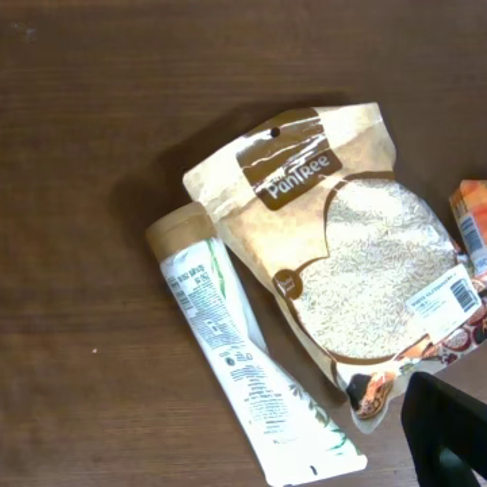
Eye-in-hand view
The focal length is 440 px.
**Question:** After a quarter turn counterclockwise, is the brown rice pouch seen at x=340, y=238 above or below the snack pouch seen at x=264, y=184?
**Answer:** Above.

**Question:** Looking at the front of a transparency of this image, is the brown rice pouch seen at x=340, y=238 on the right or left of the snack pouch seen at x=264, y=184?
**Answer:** Right.

